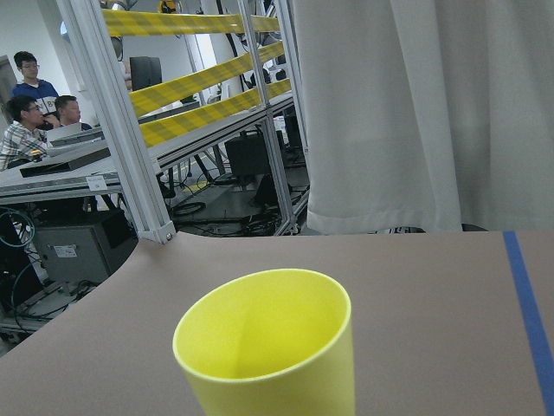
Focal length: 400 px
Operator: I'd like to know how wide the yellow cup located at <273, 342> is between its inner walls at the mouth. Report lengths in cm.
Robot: 7cm
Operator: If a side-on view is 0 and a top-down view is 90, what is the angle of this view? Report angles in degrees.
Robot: 18°
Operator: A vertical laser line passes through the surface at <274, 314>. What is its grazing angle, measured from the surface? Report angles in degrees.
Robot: 8°
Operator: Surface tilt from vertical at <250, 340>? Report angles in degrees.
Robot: 7°
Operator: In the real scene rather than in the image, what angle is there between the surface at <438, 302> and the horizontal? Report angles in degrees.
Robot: 0°
